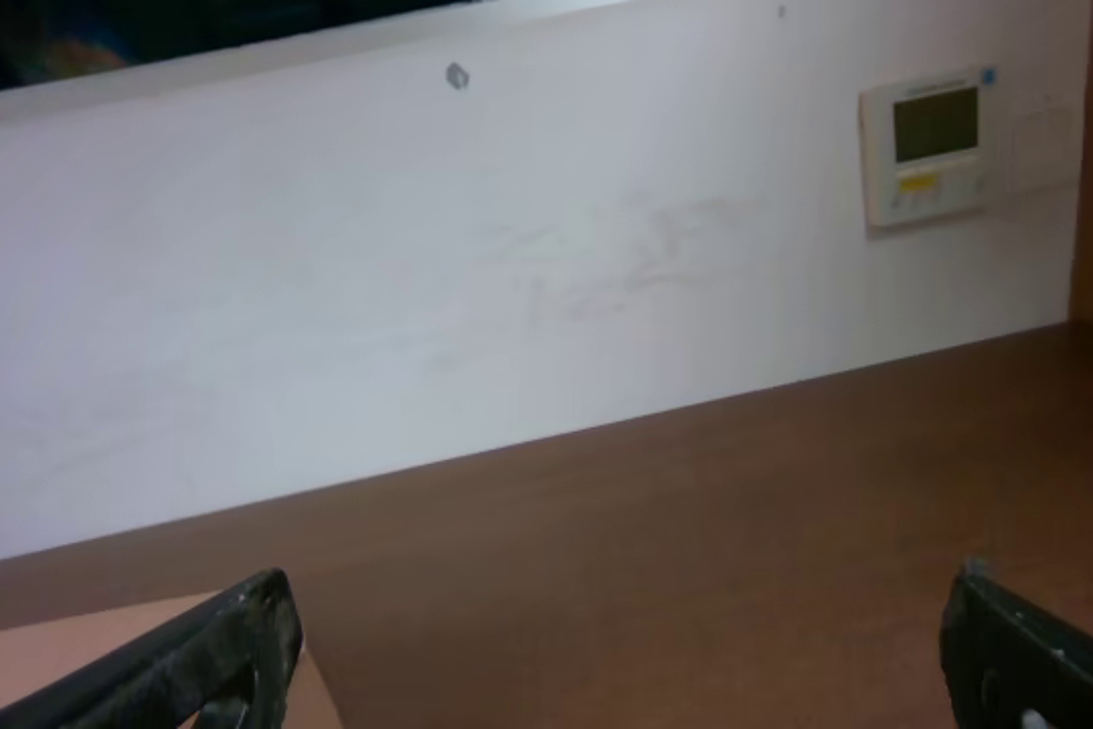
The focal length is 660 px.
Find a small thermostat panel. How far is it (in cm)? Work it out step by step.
Pixel: (930, 148)
Endpoints: (926, 77), (936, 216)
Size in pixels = sqrt((936 - 926)^2 + (216 - 77)^2) = 139 px
True size: about 12.9 cm
Depth = focal length * true size / size in pixels = 660 * 12.9 / 139 = 61.3 cm
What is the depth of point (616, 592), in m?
0.42
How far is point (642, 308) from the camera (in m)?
0.63
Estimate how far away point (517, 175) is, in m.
0.58
